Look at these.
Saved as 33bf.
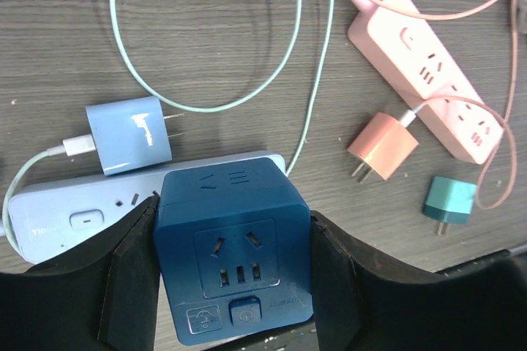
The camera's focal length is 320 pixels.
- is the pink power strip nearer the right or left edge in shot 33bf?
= right
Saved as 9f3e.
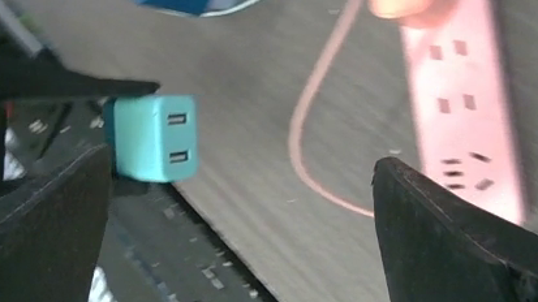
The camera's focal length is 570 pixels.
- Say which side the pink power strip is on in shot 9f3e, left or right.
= right
